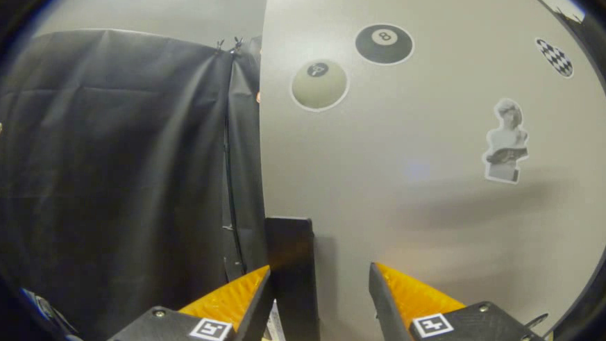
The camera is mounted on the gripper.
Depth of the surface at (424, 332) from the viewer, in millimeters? In this image, the depth of the surface at (424, 332) is roughly 55 mm.
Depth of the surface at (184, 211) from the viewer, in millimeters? In this image, the depth of the surface at (184, 211) is roughly 629 mm.
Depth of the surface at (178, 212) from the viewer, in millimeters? In this image, the depth of the surface at (178, 212) is roughly 608 mm.
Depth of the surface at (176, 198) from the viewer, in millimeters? In this image, the depth of the surface at (176, 198) is roughly 613 mm.
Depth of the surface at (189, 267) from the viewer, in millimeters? In this image, the depth of the surface at (189, 267) is roughly 590 mm.
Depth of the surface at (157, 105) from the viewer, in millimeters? In this image, the depth of the surface at (157, 105) is roughly 585 mm.
